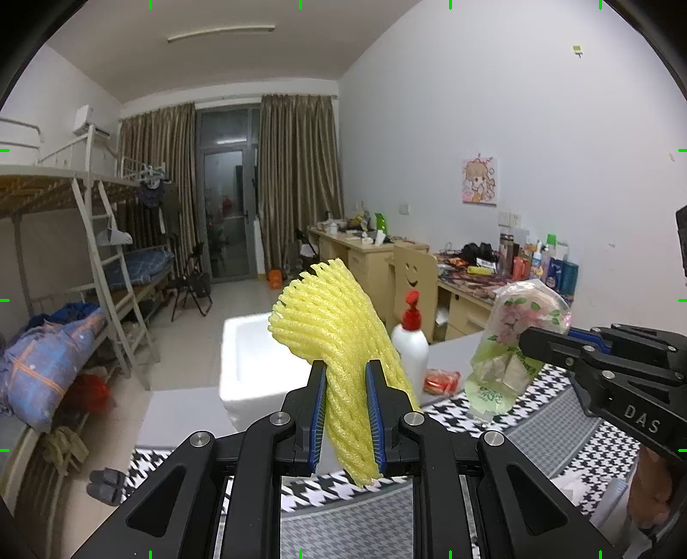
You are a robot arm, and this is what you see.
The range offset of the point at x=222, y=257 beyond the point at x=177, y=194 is 2.5 feet.
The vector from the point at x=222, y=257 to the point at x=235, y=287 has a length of 1.8 feet.
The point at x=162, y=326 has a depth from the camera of 7.4 feet.
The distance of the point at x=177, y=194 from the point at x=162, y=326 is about 5.8 feet.
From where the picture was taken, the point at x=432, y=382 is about 1.4 feet away.
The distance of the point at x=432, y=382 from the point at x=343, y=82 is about 13.5 feet.
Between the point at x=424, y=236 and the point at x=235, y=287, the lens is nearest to the point at x=424, y=236.
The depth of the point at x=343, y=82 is 9.5 feet.
